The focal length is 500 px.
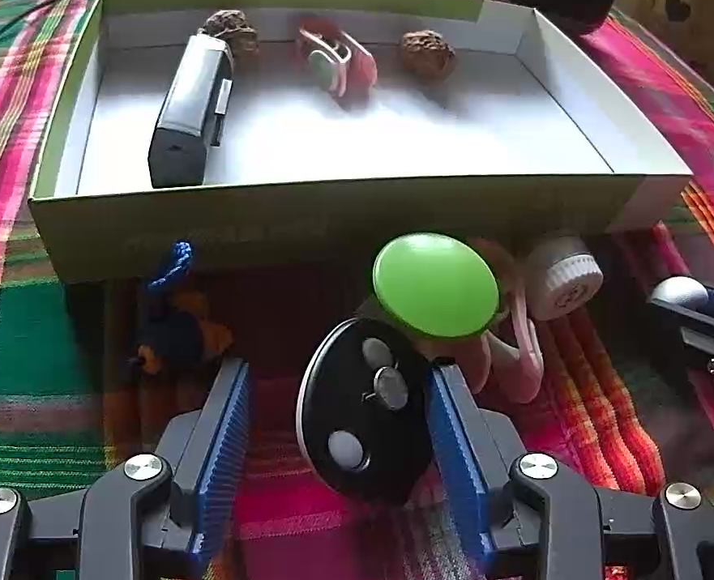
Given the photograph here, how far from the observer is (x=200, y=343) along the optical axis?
12.1 centimetres

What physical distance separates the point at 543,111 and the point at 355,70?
0.342 feet

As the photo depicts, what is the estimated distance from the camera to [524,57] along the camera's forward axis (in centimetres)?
26.4

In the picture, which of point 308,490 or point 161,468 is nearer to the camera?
point 161,468

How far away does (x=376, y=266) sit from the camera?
12.3 centimetres

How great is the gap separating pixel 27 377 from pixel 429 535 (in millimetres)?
114

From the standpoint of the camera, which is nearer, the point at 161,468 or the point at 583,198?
the point at 161,468

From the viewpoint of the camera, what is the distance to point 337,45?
21.1cm

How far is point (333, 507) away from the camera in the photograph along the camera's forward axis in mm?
115

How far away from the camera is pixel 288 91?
0.20 meters

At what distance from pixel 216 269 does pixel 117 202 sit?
0.129 ft

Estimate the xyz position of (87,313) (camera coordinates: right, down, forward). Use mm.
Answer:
(-77, 8, 130)

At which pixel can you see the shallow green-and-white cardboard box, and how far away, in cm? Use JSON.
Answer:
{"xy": [339, 211], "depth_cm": 13.3}

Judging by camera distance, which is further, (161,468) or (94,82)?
(94,82)

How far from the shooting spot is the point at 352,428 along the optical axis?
0.10 metres

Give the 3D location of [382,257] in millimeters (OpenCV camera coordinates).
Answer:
(6, -8, 124)

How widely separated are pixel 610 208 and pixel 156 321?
164mm

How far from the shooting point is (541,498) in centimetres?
7.2
